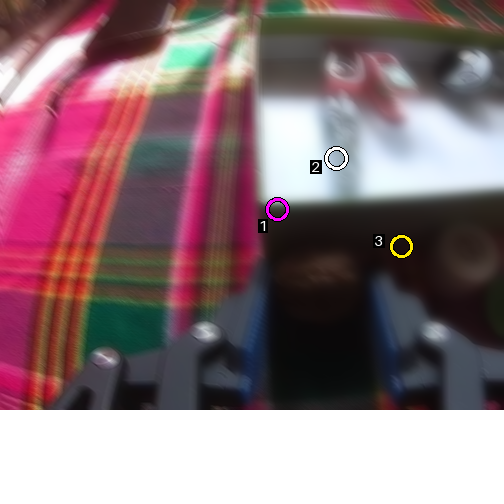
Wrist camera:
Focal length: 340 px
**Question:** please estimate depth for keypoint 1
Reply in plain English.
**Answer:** The distance between the lens and keypoint 1 is 107 millimetres.

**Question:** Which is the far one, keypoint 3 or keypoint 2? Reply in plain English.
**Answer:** Between keypoint 3 and keypoint 2, the greater distance from the camera belongs to keypoint 2.

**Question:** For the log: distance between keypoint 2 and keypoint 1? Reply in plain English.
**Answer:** The estimated distance from keypoint 1 to keypoint 2 is 57 millimetres.

